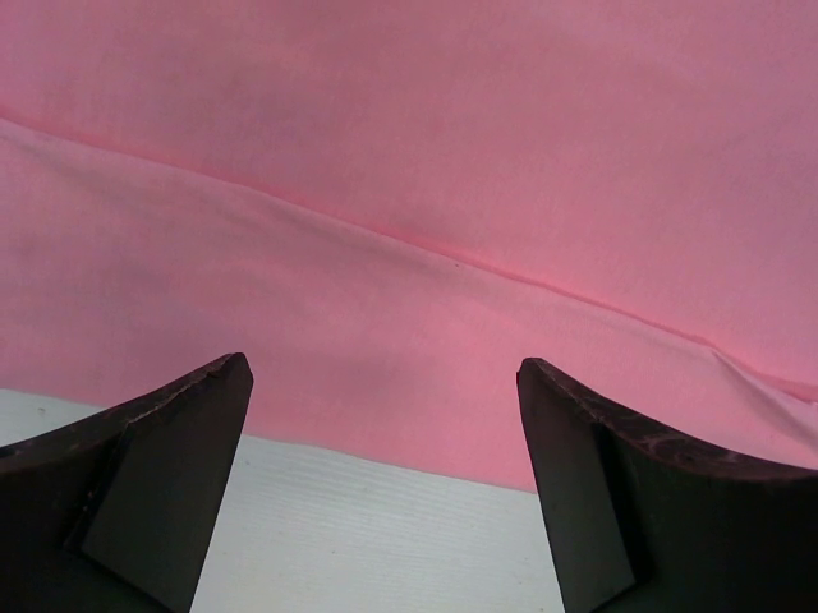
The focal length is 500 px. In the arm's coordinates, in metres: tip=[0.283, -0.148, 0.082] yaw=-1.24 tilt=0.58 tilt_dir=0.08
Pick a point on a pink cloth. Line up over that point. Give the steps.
Pink cloth: at (611, 153)
Where the gripper would land: (363, 302)
Error right in the image ≈ 0.100 m
Error up in the image ≈ 0.059 m
Image right, in the arm's axes = (cos(yaw), sin(yaw)) = (cos(-1.24), sin(-1.24)) = (0.325, -0.946)
Image up, in the arm's axes = (-sin(yaw), cos(yaw)) = (0.946, 0.325)
Move = error right × image right + error up × image up = 0.100 × (0.325, -0.946) + 0.059 × (0.946, 0.325) = (0.088, -0.075) m
Target = tip + move = (0.283, -0.148) + (0.088, -0.075) = (0.371, -0.223) m
Distance to move = √(0.088² + (-0.075)²) = 0.116 m
Lined up already (within 0.02 m)? 0.116 ≥ 0.02, so no
